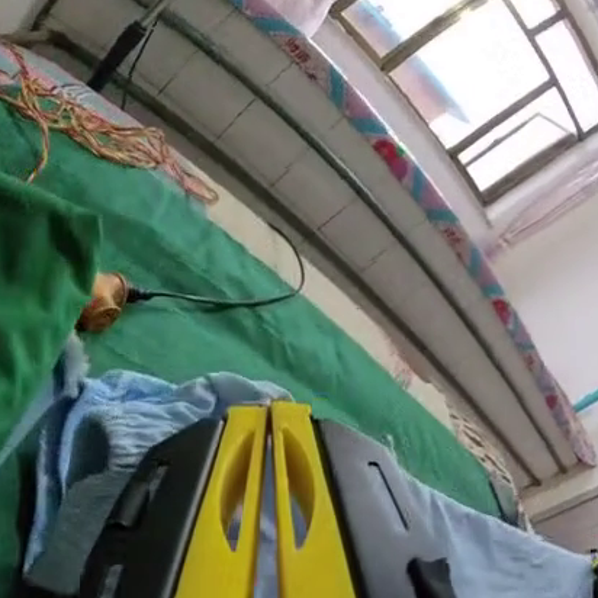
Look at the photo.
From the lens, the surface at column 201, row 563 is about 0.06 metres away.
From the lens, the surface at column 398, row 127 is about 3.26 metres away.
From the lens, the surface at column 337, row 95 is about 1.27 metres away.
